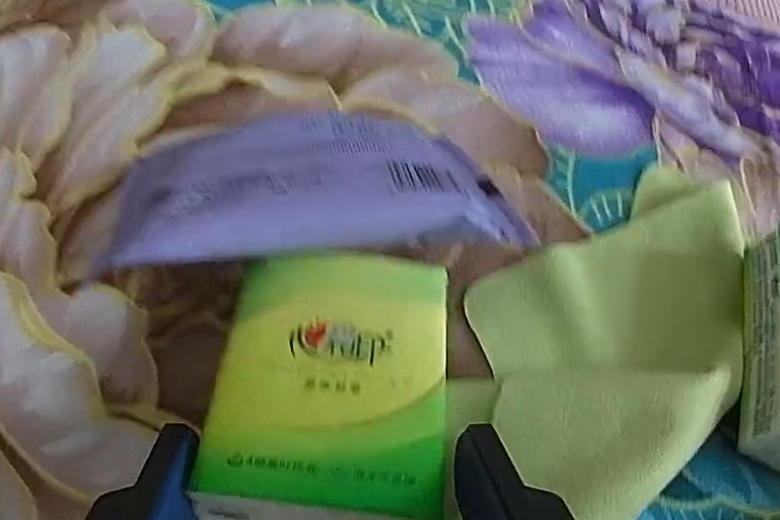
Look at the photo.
If the photo were rotated 360 degrees, which side would the green cloth at (x=613, y=337) end up on, right or left?
Options: right | left
=> right
After a vertical flip of this frame, where would the green cloth at (x=613, y=337) appear: right or left?
Options: left | right
=> right
